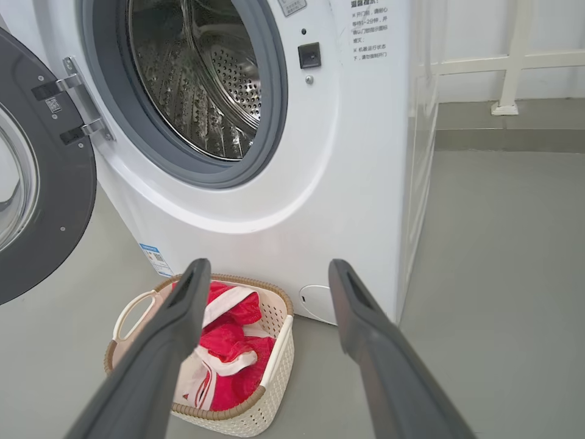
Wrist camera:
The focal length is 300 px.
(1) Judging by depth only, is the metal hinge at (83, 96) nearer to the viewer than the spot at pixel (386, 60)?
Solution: No.
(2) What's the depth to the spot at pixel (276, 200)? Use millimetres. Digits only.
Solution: 450
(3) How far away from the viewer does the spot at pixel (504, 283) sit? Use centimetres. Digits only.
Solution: 59.7
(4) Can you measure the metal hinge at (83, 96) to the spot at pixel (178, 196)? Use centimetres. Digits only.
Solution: 23.2
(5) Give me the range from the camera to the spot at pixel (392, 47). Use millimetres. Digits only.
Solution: 262
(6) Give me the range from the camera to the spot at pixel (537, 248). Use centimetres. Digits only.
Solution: 64.6
